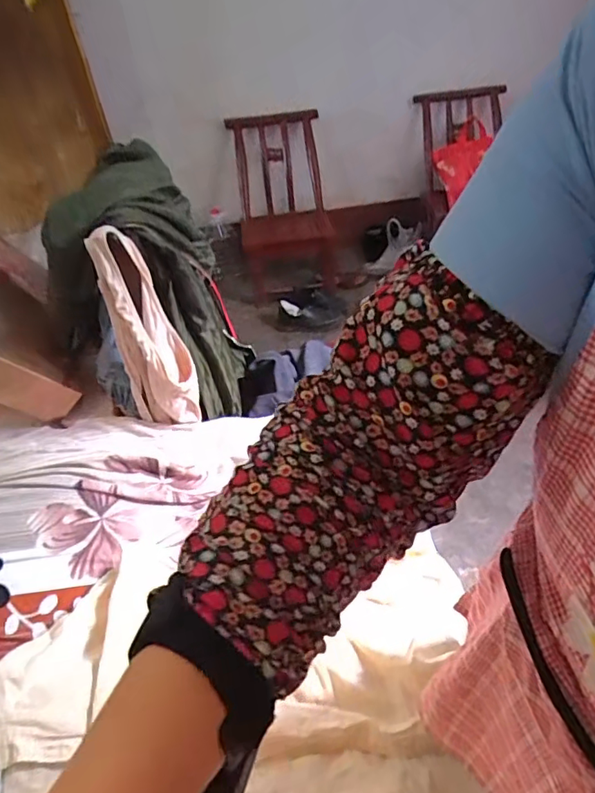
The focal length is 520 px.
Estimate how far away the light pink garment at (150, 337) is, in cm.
80.0
